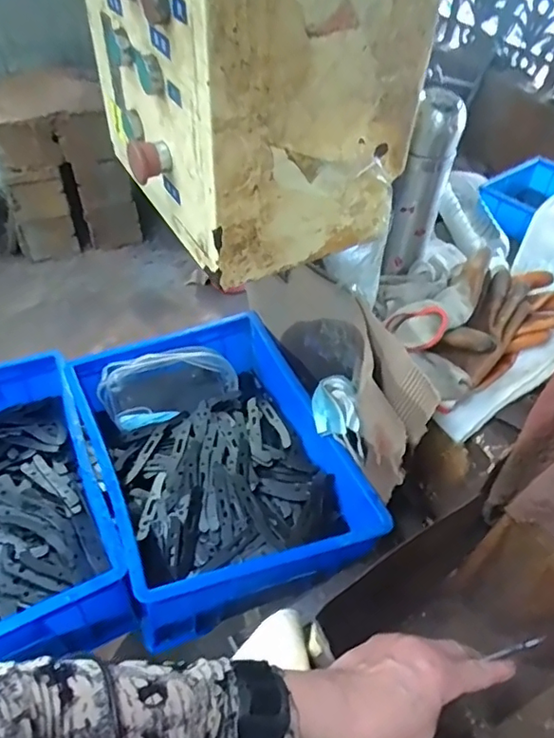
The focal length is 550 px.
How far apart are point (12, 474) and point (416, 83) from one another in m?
0.677

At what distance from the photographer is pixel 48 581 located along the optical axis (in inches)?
25.72

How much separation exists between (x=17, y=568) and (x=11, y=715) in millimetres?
402

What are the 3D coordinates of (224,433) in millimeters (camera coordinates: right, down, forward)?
(-77, 94, 809)

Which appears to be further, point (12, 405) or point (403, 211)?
point (12, 405)

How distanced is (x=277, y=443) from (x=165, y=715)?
0.486 metres

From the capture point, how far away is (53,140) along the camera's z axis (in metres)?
1.903

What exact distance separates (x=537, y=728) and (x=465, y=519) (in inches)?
7.96

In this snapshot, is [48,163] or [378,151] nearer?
[378,151]

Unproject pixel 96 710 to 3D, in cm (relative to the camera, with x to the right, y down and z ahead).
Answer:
(-10.4, 19.6, 31.8)

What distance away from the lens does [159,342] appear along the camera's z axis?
83.1cm

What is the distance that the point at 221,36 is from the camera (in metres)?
0.368

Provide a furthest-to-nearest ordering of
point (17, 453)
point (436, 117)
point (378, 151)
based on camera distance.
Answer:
1. point (17, 453)
2. point (436, 117)
3. point (378, 151)

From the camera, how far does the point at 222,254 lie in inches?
19.11

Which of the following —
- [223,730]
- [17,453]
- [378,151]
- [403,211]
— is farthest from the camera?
[17,453]

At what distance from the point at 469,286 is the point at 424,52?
26.7 centimetres

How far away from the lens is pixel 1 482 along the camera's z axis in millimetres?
734

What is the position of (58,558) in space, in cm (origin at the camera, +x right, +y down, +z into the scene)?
(-26.6, 23.0, 67.1)

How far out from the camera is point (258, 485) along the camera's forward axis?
29.55 inches

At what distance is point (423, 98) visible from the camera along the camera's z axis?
0.578 meters

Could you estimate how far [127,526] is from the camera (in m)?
0.623

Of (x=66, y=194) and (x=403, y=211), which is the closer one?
(x=403, y=211)

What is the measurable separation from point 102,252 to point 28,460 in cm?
162.8
